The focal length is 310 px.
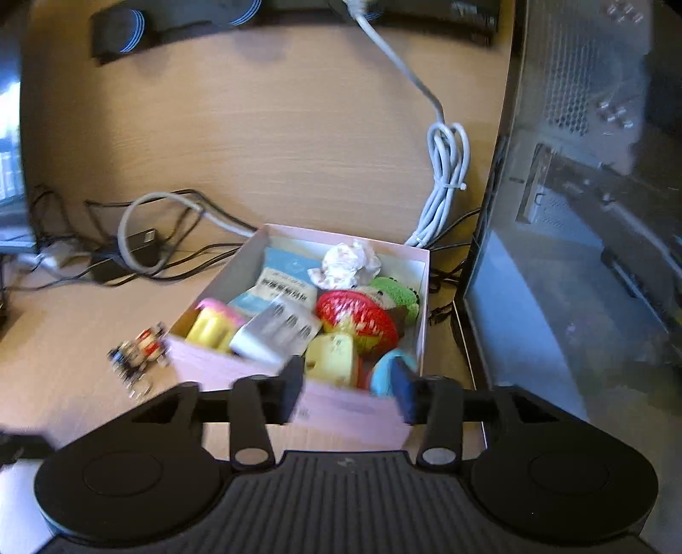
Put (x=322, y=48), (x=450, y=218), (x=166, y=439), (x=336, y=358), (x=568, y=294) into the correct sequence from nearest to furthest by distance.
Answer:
1. (x=166, y=439)
2. (x=568, y=294)
3. (x=336, y=358)
4. (x=322, y=48)
5. (x=450, y=218)

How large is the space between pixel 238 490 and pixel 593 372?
169 mm

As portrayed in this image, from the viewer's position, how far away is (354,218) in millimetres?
382

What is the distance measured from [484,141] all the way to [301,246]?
0.794ft

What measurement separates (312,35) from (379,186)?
19.1 centimetres

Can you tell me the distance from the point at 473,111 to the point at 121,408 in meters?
0.461

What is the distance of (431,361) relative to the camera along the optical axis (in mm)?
306

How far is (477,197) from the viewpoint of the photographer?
0.338 metres

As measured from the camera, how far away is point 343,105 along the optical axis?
0.990 ft

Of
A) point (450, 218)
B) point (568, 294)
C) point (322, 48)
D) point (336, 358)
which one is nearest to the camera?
point (568, 294)

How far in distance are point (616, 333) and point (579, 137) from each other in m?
0.116

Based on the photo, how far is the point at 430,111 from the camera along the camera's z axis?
0.968 ft

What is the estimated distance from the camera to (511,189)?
23.2cm

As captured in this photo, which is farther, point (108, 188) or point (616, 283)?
point (108, 188)

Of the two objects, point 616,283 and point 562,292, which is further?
point 562,292

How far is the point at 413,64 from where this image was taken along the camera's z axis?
0.265 meters

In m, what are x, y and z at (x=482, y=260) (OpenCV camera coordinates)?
(0.132, -0.027, 0.288)

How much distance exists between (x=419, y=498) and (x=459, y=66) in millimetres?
358

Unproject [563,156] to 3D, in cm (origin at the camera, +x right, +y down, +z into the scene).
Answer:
(14.2, -8.5, 15.9)

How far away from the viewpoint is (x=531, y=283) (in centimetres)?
20.0

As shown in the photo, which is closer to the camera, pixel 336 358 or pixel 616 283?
pixel 616 283

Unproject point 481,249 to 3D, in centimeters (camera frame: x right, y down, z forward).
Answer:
(13.2, -3.7, 28.7)

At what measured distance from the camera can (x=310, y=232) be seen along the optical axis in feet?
1.169
